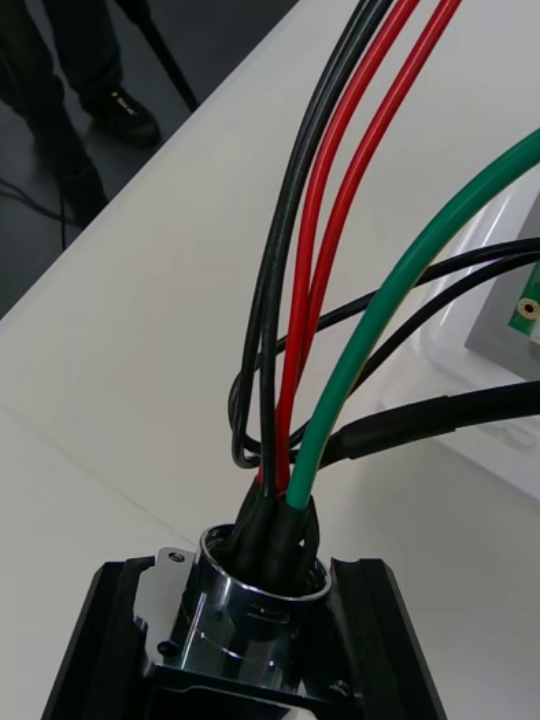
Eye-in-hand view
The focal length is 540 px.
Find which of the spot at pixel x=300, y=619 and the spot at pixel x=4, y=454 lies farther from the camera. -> spot at pixel x=4, y=454
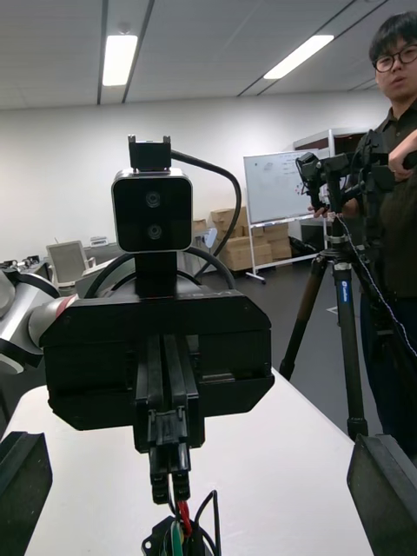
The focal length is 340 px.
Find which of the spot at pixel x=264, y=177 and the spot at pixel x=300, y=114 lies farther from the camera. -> spot at pixel x=300, y=114
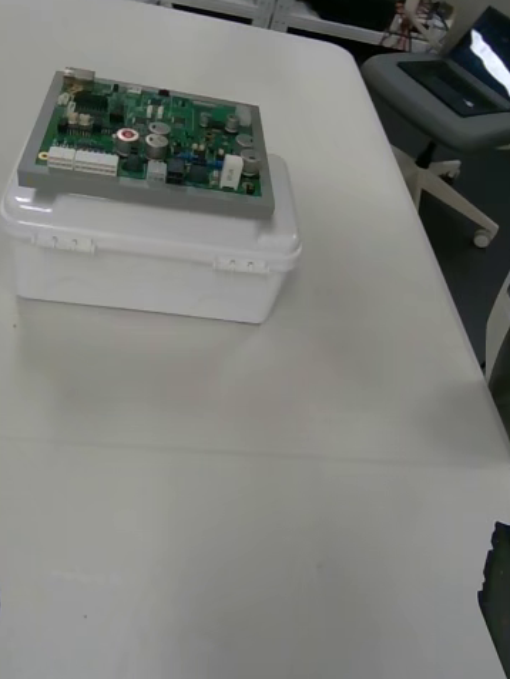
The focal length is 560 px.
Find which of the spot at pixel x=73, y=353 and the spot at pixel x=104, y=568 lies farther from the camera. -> spot at pixel x=73, y=353
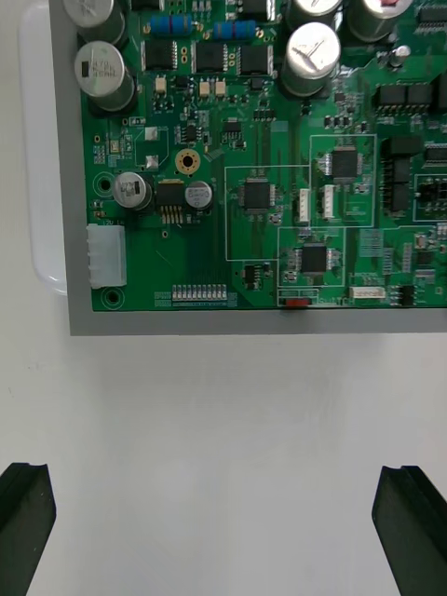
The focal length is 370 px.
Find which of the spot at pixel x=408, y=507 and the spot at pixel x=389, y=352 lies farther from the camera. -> spot at pixel x=389, y=352
